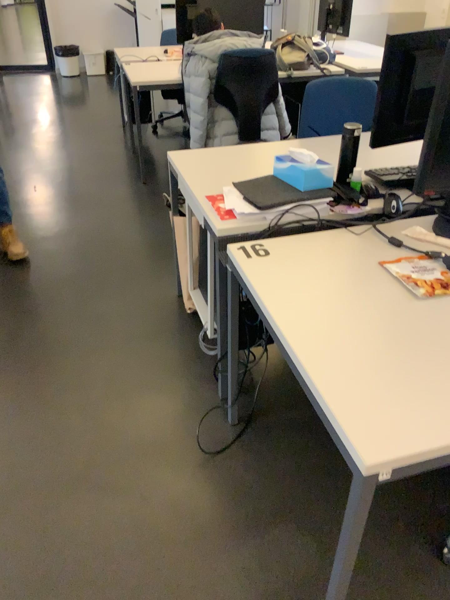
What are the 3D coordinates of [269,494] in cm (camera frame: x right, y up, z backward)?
(14, -64, -159)

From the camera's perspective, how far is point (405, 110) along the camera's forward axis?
1.63 metres

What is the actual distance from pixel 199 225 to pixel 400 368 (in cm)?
91

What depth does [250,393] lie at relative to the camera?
194 centimetres

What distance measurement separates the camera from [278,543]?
146cm

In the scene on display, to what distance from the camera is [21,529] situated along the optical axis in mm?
1494

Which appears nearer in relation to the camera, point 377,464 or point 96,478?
point 377,464

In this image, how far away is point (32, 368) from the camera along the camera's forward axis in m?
2.10

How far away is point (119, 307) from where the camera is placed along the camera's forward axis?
8.13 ft

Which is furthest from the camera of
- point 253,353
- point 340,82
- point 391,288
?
point 340,82

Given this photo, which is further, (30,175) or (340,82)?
(30,175)

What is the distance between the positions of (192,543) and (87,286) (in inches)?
61.1

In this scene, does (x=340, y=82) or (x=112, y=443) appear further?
(x=340, y=82)

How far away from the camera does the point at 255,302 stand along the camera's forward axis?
1222 mm

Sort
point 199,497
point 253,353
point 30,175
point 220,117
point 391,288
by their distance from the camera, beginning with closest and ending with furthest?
1. point 391,288
2. point 199,497
3. point 253,353
4. point 220,117
5. point 30,175

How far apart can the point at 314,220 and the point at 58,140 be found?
3.91m

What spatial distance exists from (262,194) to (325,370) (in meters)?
0.79

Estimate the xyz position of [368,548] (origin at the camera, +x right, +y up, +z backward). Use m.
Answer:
(0.41, -0.73, -1.43)

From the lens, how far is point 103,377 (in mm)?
2055

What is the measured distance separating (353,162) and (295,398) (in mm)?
901

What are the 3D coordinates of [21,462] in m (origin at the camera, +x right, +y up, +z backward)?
(-0.68, -0.57, -1.69)

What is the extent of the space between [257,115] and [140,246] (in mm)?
1183

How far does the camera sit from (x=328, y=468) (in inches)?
66.4
